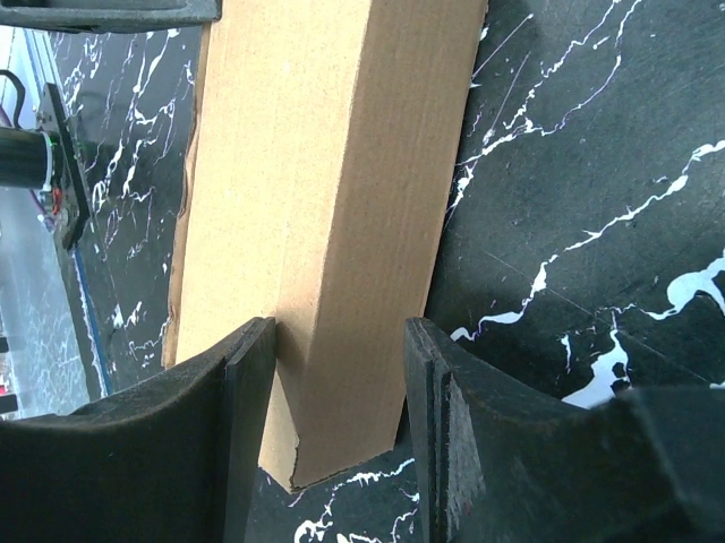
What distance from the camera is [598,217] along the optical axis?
129mm

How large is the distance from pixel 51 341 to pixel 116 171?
0.985 ft

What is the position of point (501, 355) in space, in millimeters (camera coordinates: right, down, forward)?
(47, 27, 151)

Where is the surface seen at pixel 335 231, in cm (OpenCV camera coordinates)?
(-0.8, -1.3, 13.0)

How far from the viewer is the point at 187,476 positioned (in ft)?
0.241

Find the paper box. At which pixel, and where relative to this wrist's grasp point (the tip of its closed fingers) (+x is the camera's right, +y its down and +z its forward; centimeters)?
(329, 170), offset (-0.2, -4.7, -2.1)

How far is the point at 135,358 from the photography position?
0.367 meters

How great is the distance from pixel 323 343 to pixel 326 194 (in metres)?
0.045

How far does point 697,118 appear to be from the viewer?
11.3cm

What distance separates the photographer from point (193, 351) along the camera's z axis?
0.187 m

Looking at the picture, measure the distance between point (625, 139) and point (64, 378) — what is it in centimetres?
60.0

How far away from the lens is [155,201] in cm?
33.0

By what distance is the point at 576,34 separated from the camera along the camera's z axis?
132 millimetres

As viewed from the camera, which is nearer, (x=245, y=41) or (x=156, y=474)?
(x=156, y=474)

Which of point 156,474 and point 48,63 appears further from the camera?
point 48,63

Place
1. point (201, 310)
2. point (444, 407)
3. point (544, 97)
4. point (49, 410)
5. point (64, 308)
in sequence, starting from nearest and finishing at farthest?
point (444, 407), point (544, 97), point (201, 310), point (64, 308), point (49, 410)

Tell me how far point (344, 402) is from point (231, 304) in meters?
0.056

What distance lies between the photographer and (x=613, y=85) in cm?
12.6
